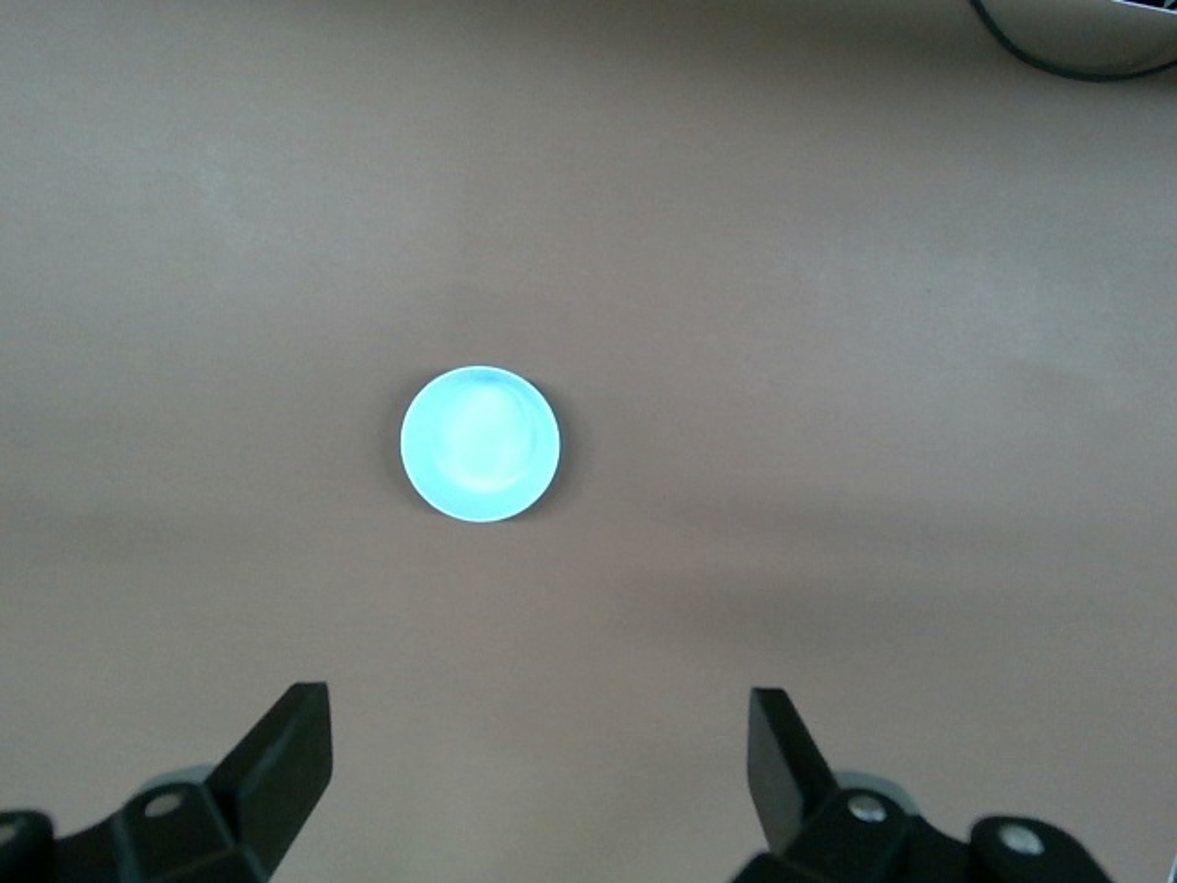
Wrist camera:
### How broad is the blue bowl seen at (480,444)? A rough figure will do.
12 cm.

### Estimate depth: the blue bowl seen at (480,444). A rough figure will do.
57 cm.

